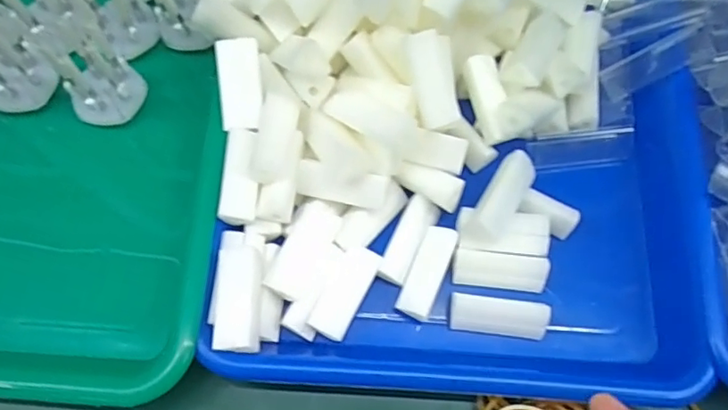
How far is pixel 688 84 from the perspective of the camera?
0.304 meters

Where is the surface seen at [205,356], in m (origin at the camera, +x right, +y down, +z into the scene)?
(-0.070, 0.067, 0.252)

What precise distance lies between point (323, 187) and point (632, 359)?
175 mm

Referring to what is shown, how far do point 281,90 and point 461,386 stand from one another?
0.568ft

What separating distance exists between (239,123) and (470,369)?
16.8 cm

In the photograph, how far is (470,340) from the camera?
0.282 m

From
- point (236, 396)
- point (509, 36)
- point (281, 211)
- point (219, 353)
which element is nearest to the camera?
point (219, 353)

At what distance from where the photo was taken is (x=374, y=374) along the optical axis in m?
0.280

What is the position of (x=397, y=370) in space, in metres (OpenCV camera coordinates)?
(0.017, 0.082, 0.282)

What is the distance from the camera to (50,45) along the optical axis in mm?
317

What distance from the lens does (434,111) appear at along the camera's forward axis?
0.279 meters

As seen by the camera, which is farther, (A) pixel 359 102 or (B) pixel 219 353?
(A) pixel 359 102

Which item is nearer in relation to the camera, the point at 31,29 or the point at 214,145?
the point at 214,145

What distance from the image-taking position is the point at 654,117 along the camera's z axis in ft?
1.034

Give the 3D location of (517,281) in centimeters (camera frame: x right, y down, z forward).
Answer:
(7.7, 3.8, 28.5)

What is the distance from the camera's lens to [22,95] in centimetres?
31.1

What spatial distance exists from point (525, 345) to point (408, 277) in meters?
0.066

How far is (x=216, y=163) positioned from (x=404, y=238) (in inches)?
3.94

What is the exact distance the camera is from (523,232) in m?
0.285

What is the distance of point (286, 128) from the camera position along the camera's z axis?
279 mm

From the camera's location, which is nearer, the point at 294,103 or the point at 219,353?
the point at 219,353

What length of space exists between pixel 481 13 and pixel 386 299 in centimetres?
14.9

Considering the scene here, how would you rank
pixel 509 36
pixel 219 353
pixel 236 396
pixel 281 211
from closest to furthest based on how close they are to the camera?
pixel 219 353, pixel 281 211, pixel 509 36, pixel 236 396
